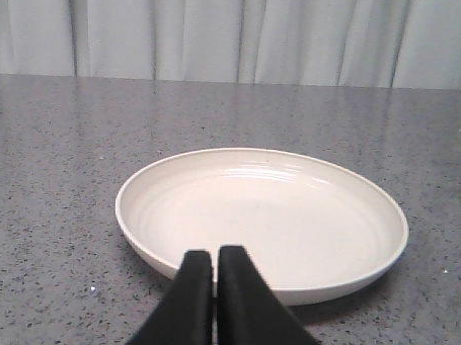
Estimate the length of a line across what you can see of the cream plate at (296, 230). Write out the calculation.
True span: about 19.3 cm
Edges: (120, 190), (399, 254)
Span in pixels = sqrt((399 - 120)^2 + (254 - 190)^2) = 286 px
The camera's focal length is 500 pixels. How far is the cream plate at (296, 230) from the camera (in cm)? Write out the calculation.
Depth = focal length * true span / span in pixels = 500 * 19.3 / 286 = 33.7 cm
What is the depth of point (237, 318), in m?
0.085
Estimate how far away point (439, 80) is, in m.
0.794
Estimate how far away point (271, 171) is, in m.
0.435
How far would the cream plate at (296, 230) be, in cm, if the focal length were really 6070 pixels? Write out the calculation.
Depth = focal length * true span / span in pixels = 6070 * 19.3 / 286 = 409.6 cm
